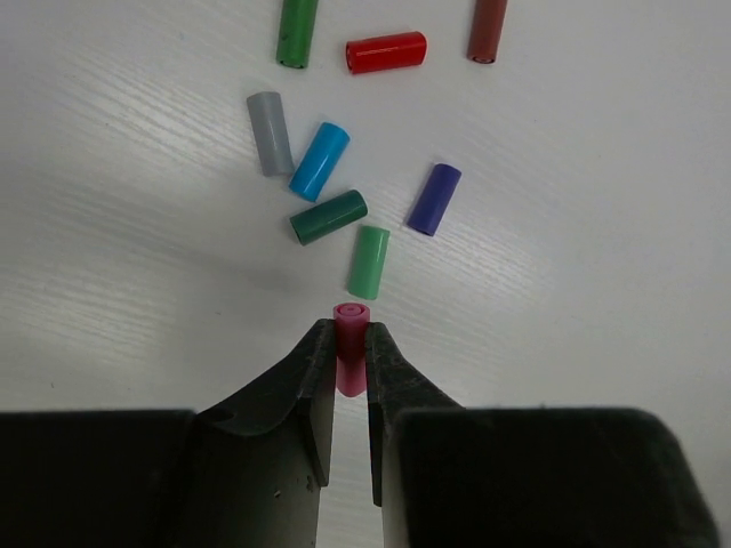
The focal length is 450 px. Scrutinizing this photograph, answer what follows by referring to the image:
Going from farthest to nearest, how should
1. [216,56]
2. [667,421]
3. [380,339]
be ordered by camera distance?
[667,421] → [216,56] → [380,339]

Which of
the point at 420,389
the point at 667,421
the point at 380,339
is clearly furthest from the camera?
the point at 667,421

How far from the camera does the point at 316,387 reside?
3.66 inches

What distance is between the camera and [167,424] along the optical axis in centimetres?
3.4

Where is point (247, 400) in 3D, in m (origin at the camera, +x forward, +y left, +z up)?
(0.082, 0.022, -0.022)

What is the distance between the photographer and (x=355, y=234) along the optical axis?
0.191m

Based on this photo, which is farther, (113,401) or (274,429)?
(113,401)

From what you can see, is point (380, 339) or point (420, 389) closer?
point (420, 389)

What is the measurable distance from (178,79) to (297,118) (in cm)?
4.5

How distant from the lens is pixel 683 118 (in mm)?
225

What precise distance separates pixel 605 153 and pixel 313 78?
0.476 feet

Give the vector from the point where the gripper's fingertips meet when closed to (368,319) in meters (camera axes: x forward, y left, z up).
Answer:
(-0.008, -0.006, 0.004)

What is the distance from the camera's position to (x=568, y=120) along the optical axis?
20.8cm

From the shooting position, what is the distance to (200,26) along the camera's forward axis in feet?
0.526

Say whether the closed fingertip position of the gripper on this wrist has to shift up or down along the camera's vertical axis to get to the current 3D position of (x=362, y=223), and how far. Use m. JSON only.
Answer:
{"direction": "up", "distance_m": 0.041}

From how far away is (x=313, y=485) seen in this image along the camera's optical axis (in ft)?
0.290

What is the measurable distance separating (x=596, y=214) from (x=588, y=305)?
0.155 feet

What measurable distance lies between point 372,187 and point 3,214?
13.5 centimetres

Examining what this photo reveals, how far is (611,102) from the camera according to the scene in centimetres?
21.2

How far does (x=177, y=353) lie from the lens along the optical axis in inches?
7.11

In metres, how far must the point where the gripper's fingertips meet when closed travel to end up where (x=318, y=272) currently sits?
0.047

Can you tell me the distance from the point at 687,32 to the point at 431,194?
0.510 feet

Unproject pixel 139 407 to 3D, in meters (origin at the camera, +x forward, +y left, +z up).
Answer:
(0.181, 0.093, -0.052)

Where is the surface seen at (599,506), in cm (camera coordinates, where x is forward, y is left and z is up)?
(2.9, -1.5, -1.5)

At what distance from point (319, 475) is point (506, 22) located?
19.3 centimetres

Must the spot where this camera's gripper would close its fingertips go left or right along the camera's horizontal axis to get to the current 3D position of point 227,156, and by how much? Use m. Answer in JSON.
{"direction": "left", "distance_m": 0.048}

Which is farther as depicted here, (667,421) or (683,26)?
(667,421)
